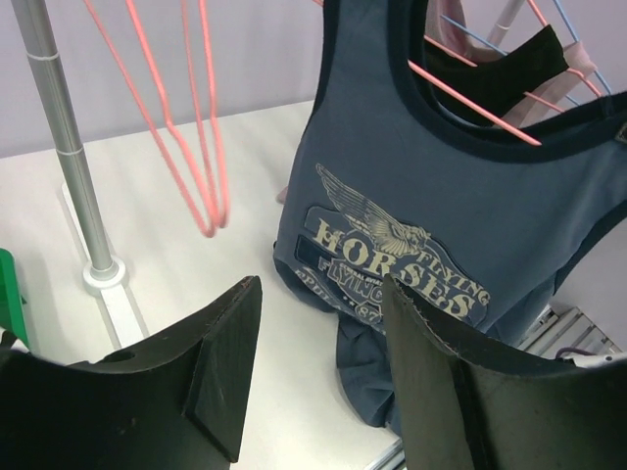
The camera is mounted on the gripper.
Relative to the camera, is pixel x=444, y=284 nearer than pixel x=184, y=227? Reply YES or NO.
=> YES
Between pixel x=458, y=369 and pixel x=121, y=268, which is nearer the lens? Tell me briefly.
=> Pixel x=458, y=369, it seems.
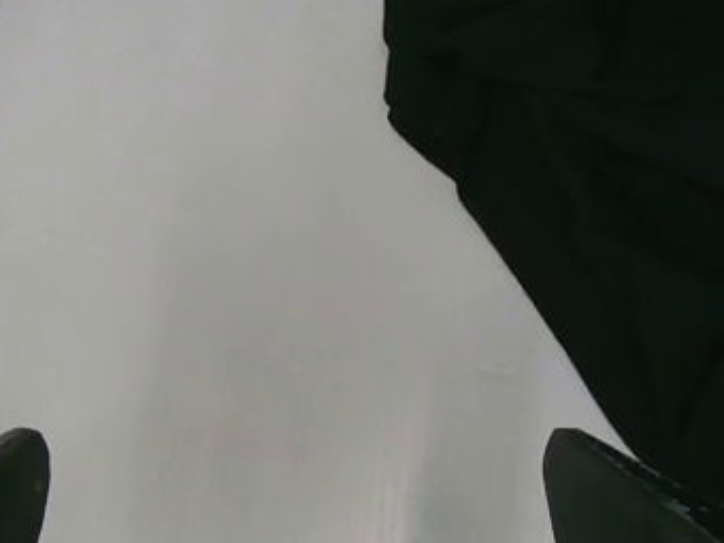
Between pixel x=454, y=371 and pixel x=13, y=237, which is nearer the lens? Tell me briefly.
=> Pixel x=454, y=371, it seems.
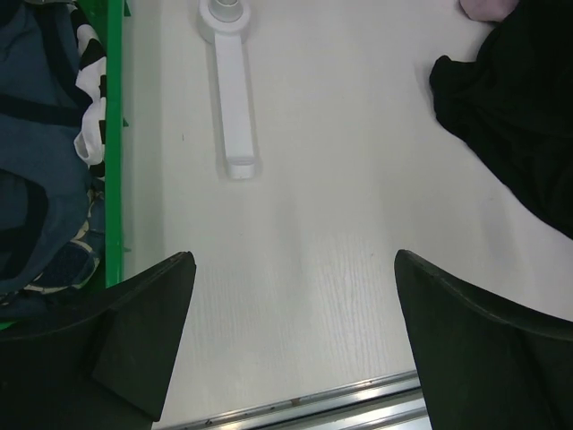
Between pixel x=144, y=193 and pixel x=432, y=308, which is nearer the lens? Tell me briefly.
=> Pixel x=432, y=308, it seems.
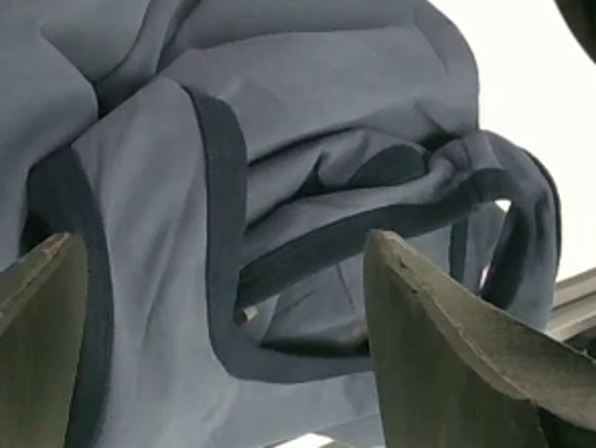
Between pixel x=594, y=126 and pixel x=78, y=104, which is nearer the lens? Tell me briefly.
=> Pixel x=78, y=104, it seems.
